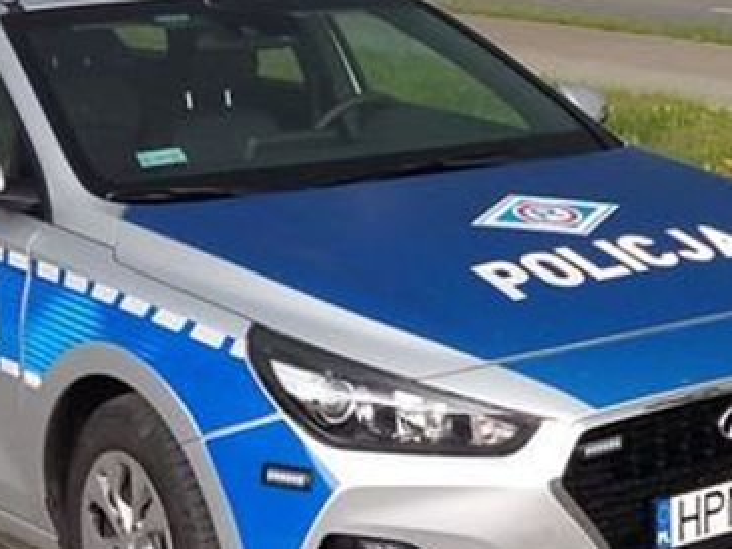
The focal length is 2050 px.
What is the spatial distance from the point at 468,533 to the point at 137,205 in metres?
1.21

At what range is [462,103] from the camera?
5645 millimetres

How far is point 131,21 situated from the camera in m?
5.39

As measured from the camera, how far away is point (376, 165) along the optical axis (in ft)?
16.6

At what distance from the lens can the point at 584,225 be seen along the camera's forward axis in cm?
460

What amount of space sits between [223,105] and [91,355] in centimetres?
98

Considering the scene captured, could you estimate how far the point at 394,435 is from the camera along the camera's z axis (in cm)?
398

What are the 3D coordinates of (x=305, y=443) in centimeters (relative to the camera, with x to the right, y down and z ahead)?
(-11, 32, 401)

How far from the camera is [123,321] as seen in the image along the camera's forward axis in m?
4.42

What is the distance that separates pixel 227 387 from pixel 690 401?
3.00ft

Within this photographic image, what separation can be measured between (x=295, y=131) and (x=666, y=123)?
7.79 meters

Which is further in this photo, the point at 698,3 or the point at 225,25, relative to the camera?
the point at 698,3

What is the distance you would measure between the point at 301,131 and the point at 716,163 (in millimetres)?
6096

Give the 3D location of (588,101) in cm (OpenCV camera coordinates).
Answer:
(64, -50, 593)

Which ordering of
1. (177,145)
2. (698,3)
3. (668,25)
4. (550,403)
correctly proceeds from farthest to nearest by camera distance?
(698,3)
(668,25)
(177,145)
(550,403)

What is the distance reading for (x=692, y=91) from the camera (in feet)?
51.2

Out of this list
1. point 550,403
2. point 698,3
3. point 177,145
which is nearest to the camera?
point 550,403

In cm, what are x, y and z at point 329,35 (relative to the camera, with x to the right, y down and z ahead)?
(-10, -66, 567)

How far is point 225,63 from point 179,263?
43.9 inches

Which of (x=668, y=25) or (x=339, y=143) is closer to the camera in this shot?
(x=339, y=143)

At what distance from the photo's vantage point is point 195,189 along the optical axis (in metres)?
4.81

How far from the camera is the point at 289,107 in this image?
5375 mm
